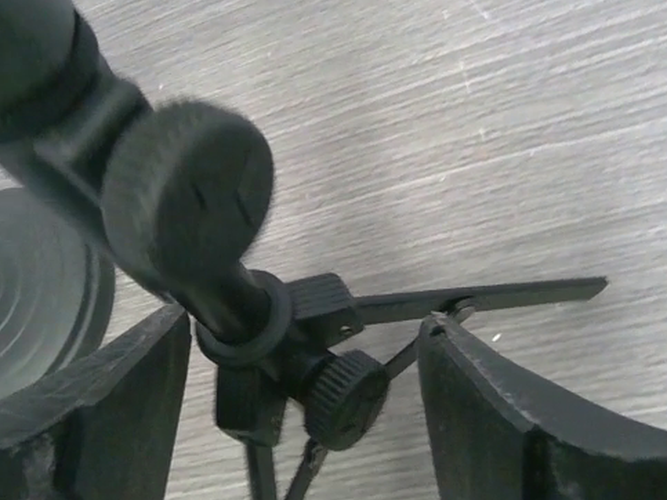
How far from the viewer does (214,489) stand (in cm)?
21.6

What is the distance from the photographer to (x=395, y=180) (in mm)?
238

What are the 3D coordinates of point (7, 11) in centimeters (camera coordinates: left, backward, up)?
(4.7, -8.4, 3.4)

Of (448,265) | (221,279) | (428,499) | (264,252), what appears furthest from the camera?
(264,252)

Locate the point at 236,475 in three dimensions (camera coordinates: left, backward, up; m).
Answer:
(0.035, -0.215, -0.082)

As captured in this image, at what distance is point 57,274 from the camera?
9.85 inches

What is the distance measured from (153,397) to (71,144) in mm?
54

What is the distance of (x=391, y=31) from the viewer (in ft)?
0.863

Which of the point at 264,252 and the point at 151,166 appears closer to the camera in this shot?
the point at 151,166

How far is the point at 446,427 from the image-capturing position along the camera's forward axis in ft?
0.397

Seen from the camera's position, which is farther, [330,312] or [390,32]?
[390,32]

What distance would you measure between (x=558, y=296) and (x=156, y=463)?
0.445 ft

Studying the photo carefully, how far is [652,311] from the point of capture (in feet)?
0.639

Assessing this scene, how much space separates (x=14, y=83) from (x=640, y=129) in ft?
0.670

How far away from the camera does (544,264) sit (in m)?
0.210

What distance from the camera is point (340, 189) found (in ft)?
0.798

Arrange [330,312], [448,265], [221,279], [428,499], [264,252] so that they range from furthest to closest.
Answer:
1. [264,252]
2. [448,265]
3. [428,499]
4. [330,312]
5. [221,279]

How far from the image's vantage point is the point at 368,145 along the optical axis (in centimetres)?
24.7

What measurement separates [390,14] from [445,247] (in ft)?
0.374

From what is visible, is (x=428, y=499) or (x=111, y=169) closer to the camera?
(x=111, y=169)

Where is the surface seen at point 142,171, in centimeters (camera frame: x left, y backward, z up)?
(3.0, -9.4, 1.2)

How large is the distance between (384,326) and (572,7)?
14.8 centimetres

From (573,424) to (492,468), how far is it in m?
0.017
